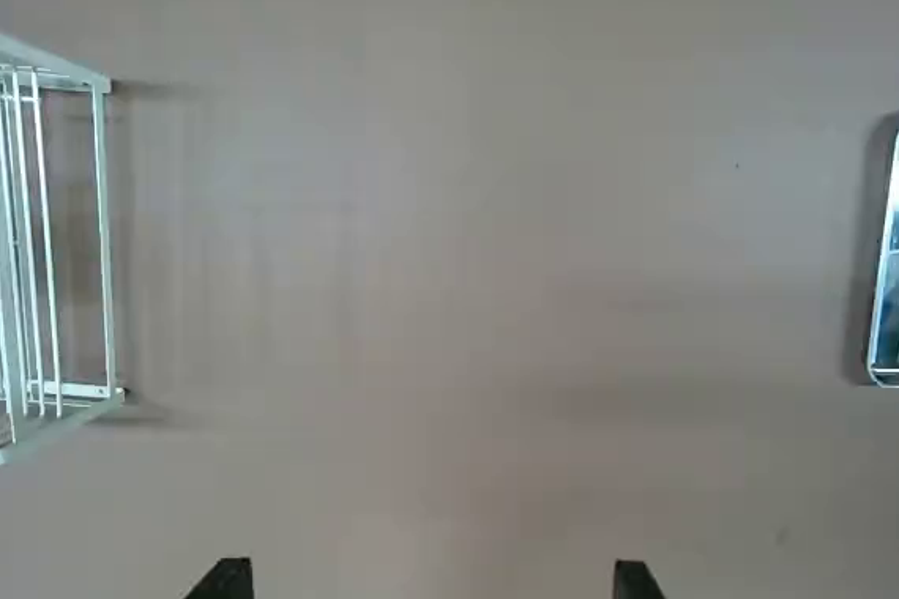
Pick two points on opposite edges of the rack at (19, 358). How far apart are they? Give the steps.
True span ~ 31.6 cm
Edge pixels: (43, 51), (43, 442)
Span in the image = 442 - 51 = 391 px
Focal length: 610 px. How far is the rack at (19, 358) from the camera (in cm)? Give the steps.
Distance = focal length * true span / span in the image = 610 * 31.6 / 391 = 49.3 cm
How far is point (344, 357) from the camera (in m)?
0.63
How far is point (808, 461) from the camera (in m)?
0.65
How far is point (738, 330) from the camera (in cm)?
61.7
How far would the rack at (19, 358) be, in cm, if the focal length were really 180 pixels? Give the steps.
Distance = focal length * true span / span in the image = 180 * 31.6 / 391 = 14.5 cm
